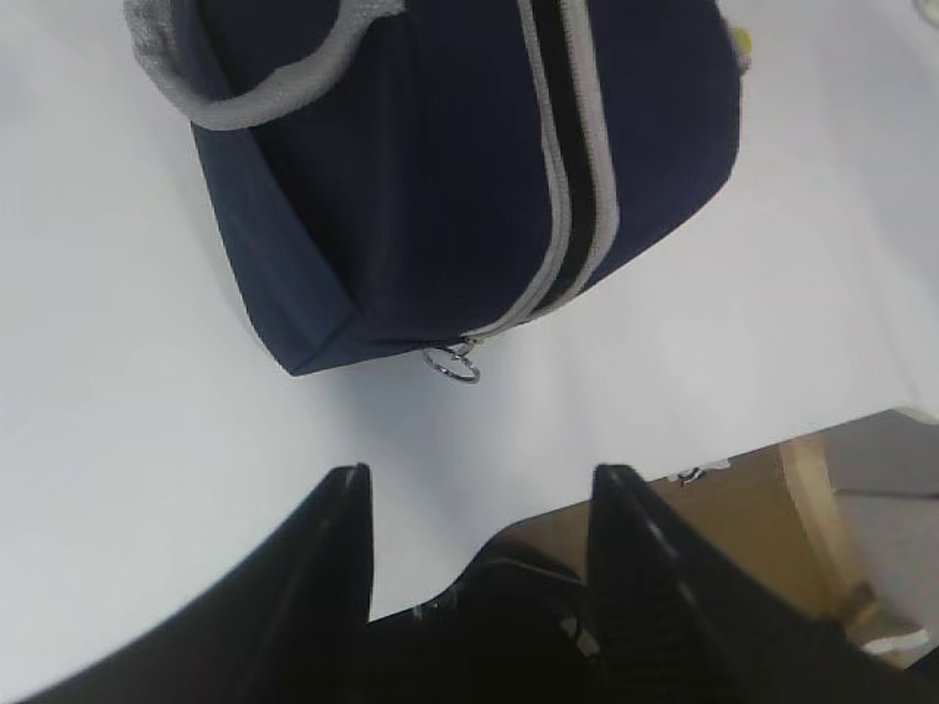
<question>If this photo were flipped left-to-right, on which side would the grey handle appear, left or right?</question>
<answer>right</answer>
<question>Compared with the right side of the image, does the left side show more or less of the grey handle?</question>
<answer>more</answer>
